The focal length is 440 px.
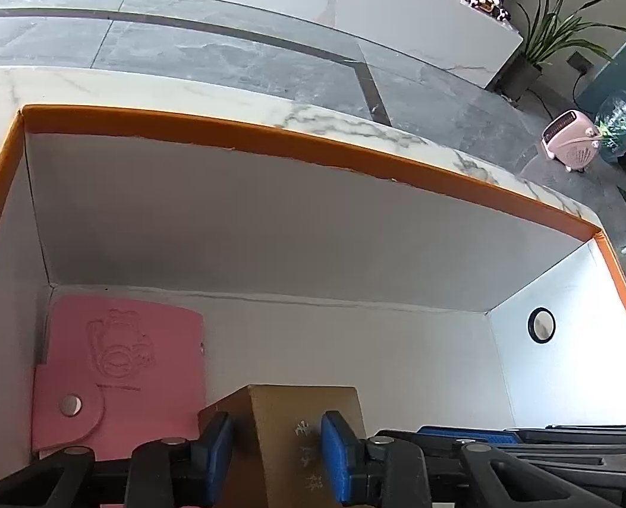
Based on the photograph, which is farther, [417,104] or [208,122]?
[417,104]

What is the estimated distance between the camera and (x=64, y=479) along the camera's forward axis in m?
0.070

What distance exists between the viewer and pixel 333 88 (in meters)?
1.177

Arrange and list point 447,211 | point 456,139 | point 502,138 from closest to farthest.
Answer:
point 447,211, point 456,139, point 502,138

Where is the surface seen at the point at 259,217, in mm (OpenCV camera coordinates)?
(-22, -15, 184)

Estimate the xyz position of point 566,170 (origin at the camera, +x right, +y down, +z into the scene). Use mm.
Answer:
(1073, -388, 1649)

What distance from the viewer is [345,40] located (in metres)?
1.405

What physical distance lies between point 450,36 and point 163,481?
1740mm

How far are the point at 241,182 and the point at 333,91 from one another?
1.092 m

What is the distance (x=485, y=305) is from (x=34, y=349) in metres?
0.271

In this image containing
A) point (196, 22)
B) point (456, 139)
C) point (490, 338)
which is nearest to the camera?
point (490, 338)

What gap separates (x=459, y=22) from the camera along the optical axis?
1425 mm

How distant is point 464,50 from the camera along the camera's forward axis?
1529mm

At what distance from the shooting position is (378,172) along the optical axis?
0.170 meters

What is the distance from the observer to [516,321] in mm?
293

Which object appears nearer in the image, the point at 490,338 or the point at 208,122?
the point at 208,122

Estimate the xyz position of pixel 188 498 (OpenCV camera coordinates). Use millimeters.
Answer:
(-29, 56, 89)

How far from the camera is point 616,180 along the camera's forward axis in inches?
78.09

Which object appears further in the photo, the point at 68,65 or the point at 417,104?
the point at 417,104

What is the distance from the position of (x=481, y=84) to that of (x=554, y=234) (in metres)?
1.708

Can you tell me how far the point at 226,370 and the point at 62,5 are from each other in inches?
51.53

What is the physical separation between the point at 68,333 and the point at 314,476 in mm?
115

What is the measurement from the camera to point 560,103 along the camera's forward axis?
79.03 inches
